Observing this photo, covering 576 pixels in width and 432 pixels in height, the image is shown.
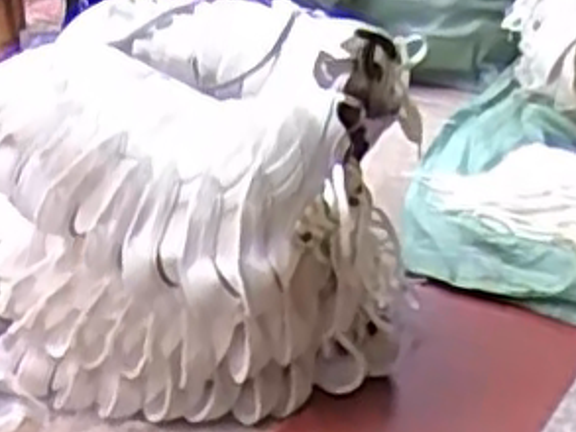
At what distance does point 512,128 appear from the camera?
1848 mm

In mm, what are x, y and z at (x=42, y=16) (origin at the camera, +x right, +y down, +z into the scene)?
(-470, -382, 2225)

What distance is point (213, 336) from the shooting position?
115.4 centimetres

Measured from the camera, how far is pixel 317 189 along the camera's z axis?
1.087 m

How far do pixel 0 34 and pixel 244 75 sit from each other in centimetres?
73.2

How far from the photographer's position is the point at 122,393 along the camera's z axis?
4.060ft

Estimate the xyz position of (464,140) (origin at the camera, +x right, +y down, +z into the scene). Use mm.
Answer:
(254, -109, 1725)

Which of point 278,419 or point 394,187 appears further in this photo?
point 394,187

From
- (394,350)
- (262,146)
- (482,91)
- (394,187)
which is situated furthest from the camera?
(482,91)

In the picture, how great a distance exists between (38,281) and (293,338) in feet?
0.917

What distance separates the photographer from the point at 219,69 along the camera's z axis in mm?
1226

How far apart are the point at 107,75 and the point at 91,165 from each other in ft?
0.443

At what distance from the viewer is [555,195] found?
1.559 m

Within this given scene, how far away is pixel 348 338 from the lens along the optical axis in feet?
4.347

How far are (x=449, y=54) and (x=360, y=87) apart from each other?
2.642 ft

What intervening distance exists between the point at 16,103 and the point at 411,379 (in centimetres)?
54.1

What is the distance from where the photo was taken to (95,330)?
3.931ft

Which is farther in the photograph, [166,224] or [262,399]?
[262,399]

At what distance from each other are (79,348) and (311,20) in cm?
42.9

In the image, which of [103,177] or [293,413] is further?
[293,413]

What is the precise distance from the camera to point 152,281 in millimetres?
1121

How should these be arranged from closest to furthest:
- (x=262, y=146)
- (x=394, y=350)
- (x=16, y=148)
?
(x=262, y=146) < (x=16, y=148) < (x=394, y=350)

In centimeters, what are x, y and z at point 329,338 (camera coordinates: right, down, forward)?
(4.4, 13.2, 127.7)
